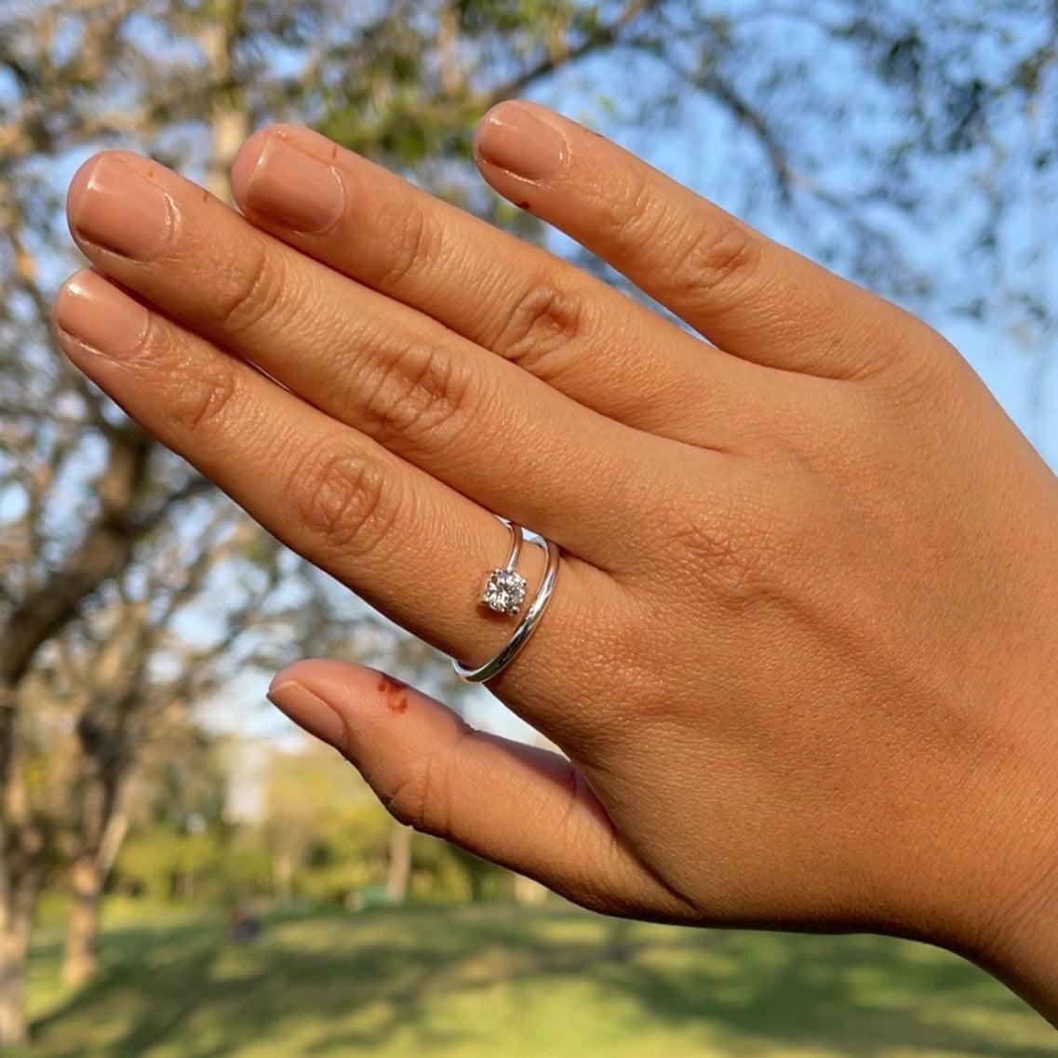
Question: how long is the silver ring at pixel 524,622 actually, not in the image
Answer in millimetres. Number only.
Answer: 19

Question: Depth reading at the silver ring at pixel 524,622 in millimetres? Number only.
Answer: 225

